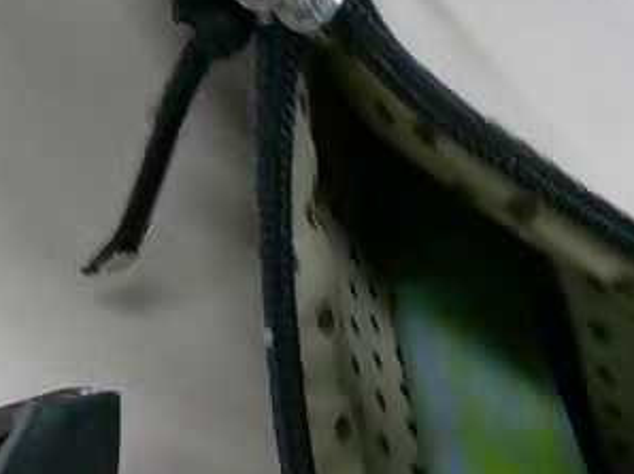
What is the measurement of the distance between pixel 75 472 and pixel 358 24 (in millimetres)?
62

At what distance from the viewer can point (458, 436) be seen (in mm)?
134

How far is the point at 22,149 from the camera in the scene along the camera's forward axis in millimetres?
173

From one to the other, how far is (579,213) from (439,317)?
0.050 meters

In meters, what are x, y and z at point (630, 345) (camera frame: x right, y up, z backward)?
(0.040, -0.014, -0.107)

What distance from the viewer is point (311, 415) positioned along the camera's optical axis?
0.355 feet

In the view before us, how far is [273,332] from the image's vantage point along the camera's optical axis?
0.102 metres

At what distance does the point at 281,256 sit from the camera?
10.2cm

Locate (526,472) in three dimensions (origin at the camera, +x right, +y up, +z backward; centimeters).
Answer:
(3.3, -3.7, -13.0)

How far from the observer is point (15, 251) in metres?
0.164

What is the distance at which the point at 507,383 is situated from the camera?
138mm

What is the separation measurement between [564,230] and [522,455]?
0.047 meters

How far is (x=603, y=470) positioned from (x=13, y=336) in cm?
10.8

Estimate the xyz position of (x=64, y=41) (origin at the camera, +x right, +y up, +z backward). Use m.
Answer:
(-0.055, 0.042, -0.187)

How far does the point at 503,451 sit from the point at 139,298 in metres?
0.076

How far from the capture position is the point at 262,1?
10.9cm

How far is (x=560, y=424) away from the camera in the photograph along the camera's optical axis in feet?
0.444
